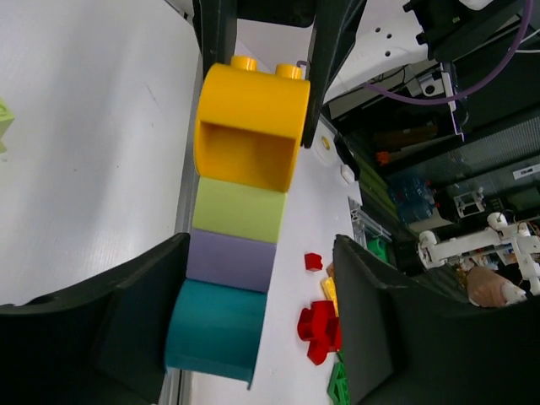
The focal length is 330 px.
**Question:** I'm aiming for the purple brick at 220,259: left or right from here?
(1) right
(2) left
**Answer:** (2)

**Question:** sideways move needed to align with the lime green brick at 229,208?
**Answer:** Left by 0.8 cm.

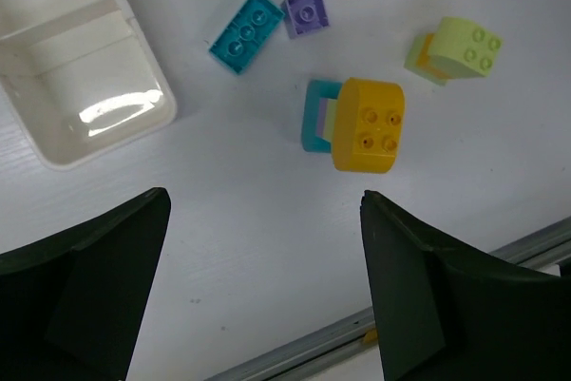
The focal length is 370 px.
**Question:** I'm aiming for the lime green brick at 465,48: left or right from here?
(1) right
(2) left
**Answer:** (1)

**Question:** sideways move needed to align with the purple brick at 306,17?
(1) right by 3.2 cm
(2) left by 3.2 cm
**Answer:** (1)

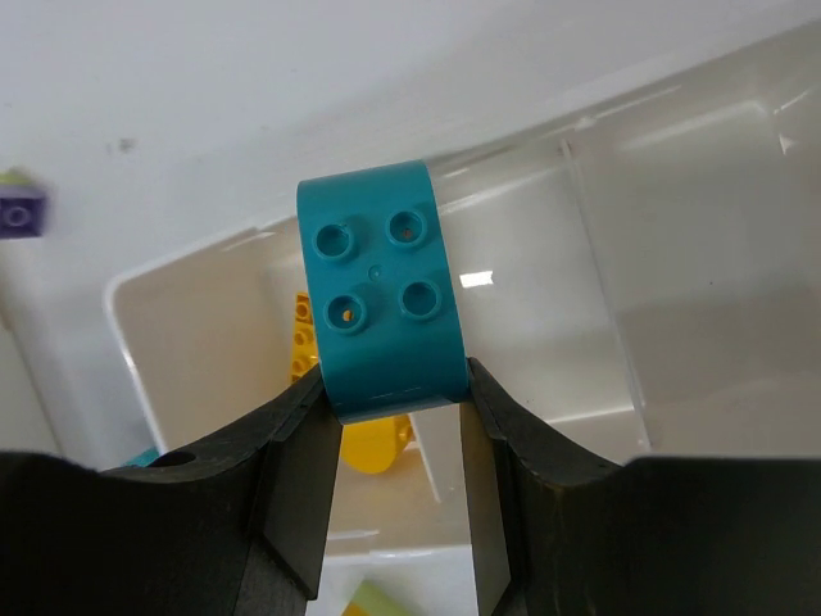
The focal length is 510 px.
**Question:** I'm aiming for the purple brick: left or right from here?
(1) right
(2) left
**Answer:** (2)

